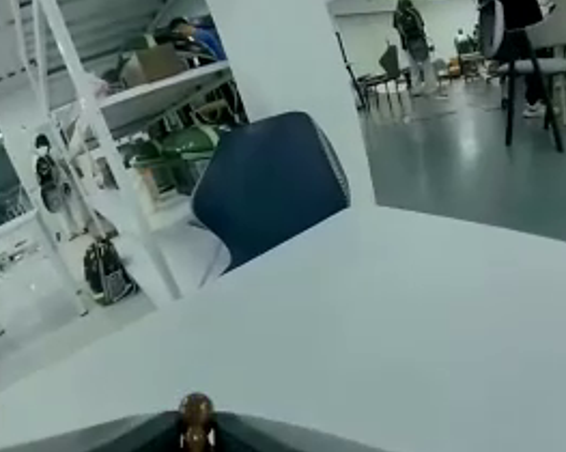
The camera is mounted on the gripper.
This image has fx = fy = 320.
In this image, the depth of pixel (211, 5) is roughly 905mm.
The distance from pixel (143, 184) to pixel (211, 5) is 677mm.
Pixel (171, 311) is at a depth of 409mm.
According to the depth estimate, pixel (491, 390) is 208mm from the camera.
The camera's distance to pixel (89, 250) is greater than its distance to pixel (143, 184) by 786mm.
